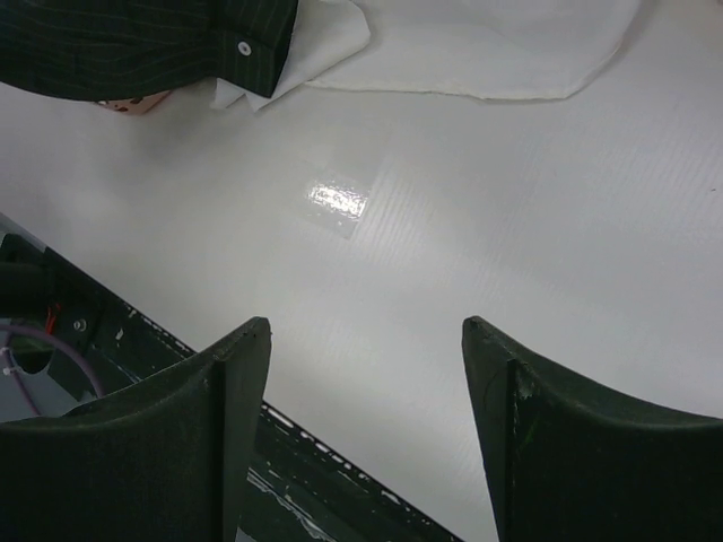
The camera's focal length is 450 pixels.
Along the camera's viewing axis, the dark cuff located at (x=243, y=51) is 378 millimetres out.
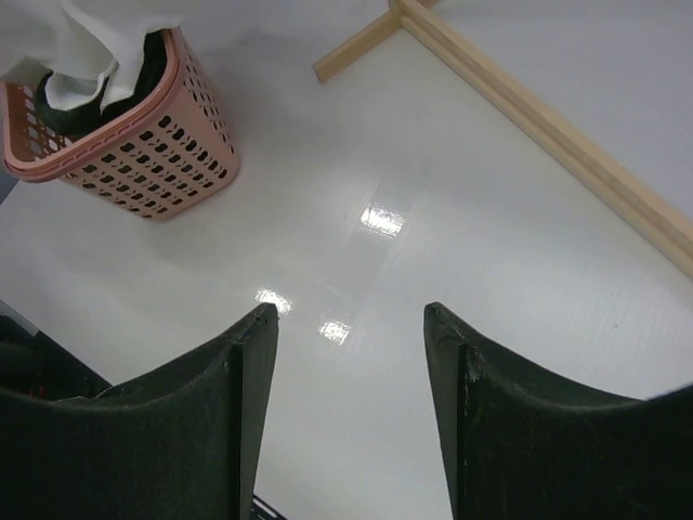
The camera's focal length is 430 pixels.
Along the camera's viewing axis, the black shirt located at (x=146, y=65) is 399 millimetres out.
